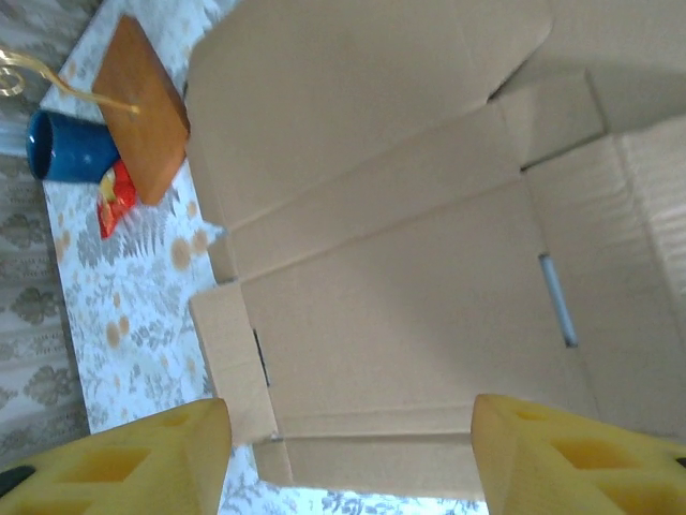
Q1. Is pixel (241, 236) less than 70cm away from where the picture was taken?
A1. yes

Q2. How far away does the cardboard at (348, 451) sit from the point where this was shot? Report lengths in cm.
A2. Maybe 35.6cm.

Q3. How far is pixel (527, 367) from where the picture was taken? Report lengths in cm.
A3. The camera is 26.7cm from pixel (527, 367).

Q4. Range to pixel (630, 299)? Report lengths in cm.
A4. Close to 23.2cm.

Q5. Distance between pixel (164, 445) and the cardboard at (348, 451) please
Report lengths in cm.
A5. I get 31.8cm.

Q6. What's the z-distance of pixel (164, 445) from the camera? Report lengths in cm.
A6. Somewhere near 6.9cm.

